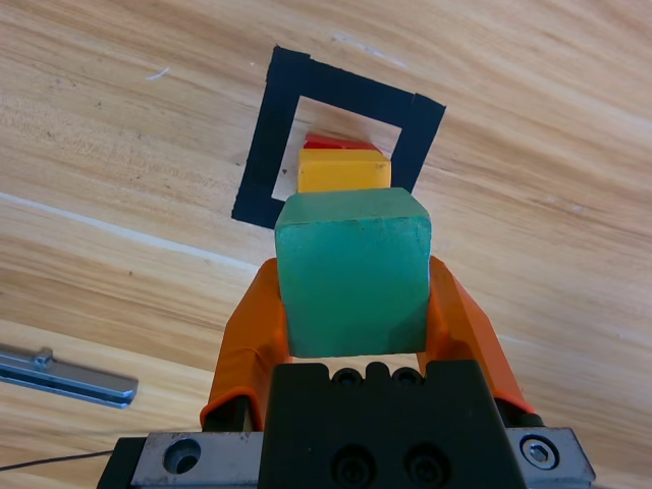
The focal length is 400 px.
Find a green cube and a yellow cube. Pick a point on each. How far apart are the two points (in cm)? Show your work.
Green cube: pixel (354, 270), depth ≈ 11.3 cm
Yellow cube: pixel (344, 171), depth ≈ 16.2 cm
Offset across the image ≈ 3.7 cm
Depth offset = 16.2 − 11.3 = 4.9 cm
Straight-line distance = √(offset across the image² + depth offset²) = √(3.7² + 4.9²) = 6.1 cm
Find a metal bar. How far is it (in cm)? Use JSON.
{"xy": [61, 371], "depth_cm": 27.9}
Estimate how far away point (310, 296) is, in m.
0.12
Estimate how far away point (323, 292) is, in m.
0.12
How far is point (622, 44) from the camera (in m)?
0.22
